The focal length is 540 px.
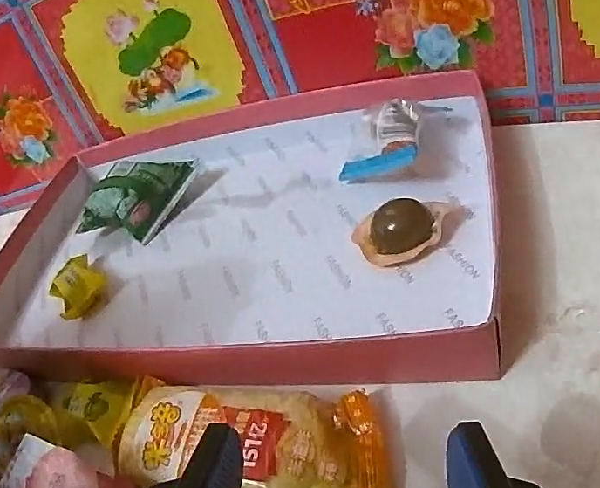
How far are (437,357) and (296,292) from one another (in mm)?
83

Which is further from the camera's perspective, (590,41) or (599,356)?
(590,41)

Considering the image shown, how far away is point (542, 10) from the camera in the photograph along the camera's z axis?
23.6 centimetres

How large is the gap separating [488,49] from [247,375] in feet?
0.68

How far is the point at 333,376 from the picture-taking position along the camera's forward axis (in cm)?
18.2

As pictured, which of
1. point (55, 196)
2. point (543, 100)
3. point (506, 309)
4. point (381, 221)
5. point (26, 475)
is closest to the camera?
point (26, 475)

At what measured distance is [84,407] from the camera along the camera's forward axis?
0.663 ft

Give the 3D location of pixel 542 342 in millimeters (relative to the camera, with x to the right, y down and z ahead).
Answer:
(86, 34, 176)

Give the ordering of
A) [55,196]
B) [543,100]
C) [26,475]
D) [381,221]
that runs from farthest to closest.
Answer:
[55,196] > [543,100] > [381,221] > [26,475]

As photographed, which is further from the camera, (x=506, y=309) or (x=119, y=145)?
(x=119, y=145)

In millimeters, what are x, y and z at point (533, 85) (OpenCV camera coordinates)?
(126, -90, 267)

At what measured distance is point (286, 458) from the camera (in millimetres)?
156

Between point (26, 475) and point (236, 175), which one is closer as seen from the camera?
point (26, 475)

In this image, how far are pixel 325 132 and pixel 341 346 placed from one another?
0.18 metres

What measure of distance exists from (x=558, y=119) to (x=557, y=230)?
0.10 m

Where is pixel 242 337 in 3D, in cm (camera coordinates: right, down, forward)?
(-2.5, 3.9, 22.5)

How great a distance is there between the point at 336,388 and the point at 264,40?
0.20 m

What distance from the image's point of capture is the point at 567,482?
13.7 cm

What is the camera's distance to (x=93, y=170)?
37.2 cm

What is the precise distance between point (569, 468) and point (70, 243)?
31.6cm

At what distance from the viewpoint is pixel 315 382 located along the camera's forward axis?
7.34 inches

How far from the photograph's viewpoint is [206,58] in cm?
30.2

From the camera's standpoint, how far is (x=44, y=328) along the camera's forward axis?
0.28m
